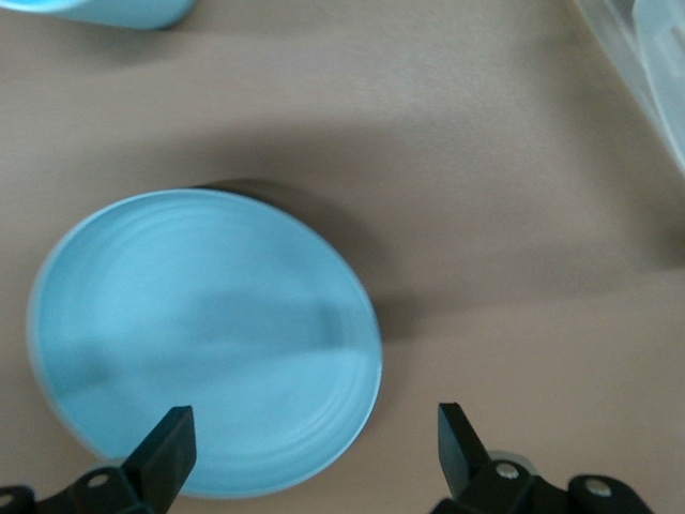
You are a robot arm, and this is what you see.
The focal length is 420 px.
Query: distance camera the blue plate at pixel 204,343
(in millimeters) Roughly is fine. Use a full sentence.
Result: The estimated depth of the blue plate at pixel 204,343 from the camera is 258 mm.
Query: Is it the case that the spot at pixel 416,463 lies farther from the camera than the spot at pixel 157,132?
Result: yep
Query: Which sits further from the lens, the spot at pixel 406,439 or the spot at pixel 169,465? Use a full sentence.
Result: Of the spot at pixel 169,465 and the spot at pixel 406,439, the one farther from the camera is the spot at pixel 406,439.
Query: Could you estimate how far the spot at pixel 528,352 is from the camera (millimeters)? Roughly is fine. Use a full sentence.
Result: The distance from the camera to the spot at pixel 528,352 is 258 mm.
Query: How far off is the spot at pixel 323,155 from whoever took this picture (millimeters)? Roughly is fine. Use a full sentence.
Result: Seen from the camera, the spot at pixel 323,155 lies at a depth of 226 mm.
